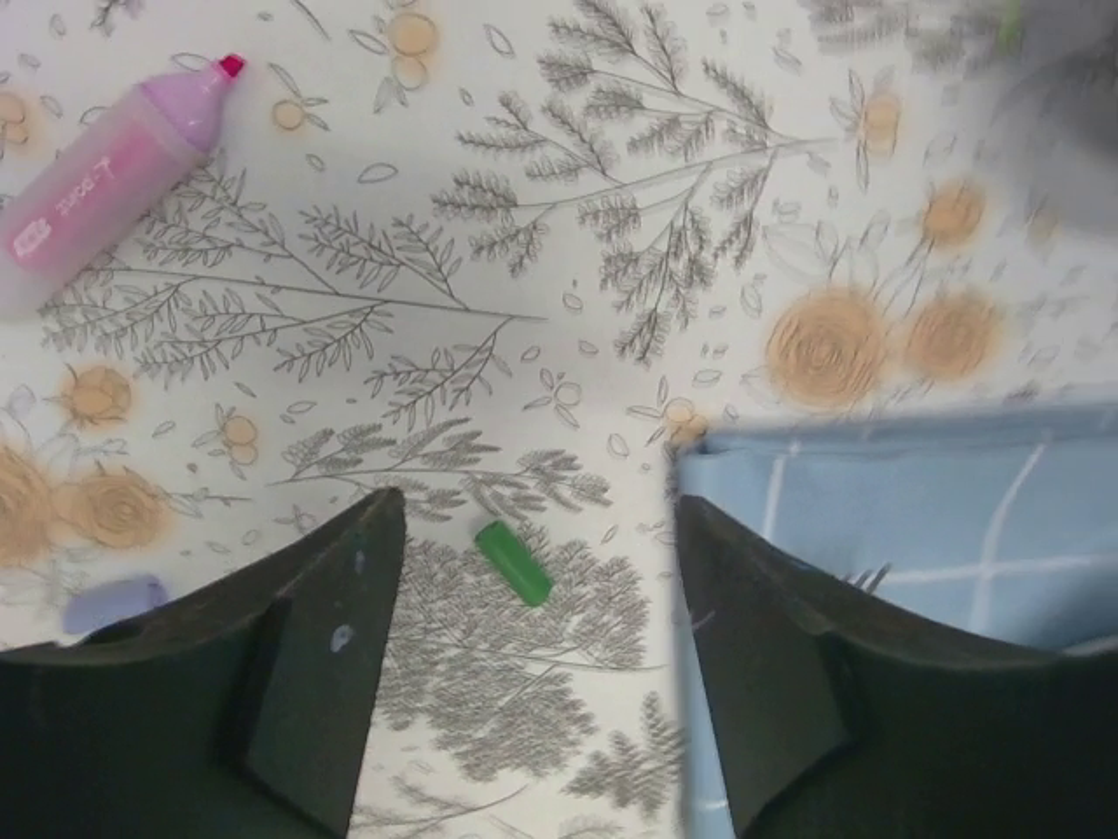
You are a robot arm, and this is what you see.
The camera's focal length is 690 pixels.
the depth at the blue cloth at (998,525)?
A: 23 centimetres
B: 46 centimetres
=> A
